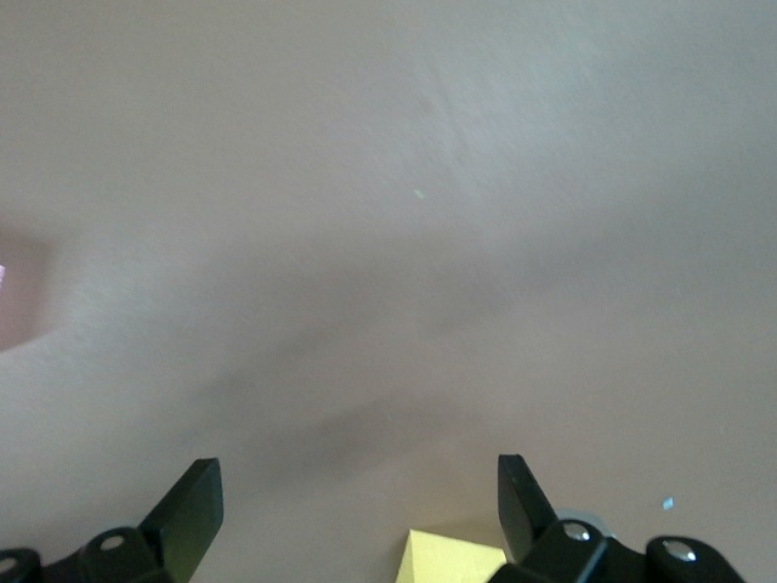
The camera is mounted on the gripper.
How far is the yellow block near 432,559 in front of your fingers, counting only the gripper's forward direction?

0.098 meters.

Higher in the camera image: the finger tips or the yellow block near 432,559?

The finger tips.

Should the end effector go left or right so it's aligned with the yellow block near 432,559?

Right.

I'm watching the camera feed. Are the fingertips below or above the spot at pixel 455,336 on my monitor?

Below.

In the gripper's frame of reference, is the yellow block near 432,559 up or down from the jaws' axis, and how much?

Down: 0.108 meters.

